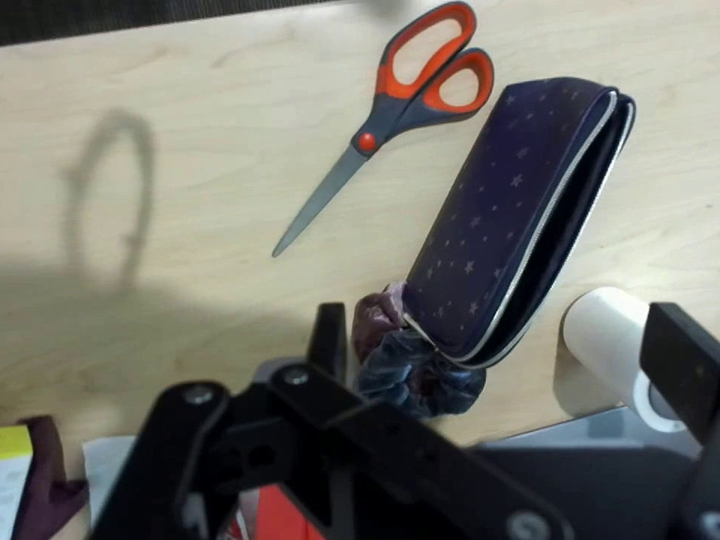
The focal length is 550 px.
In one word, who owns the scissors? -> Unknown
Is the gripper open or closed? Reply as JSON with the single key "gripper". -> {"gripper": "open"}
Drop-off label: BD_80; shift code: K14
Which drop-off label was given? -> The label is BD_80
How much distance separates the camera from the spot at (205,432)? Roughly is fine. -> 10 cm
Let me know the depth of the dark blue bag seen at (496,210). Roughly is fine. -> 32 cm
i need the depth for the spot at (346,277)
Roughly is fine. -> 41 cm
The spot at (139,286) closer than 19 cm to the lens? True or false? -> false
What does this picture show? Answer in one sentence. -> A black gripper is over a light wooden surface holding scissors with red and grey handles, a dark star-patterned zip pouch, velvety scrunchies and a white roll.
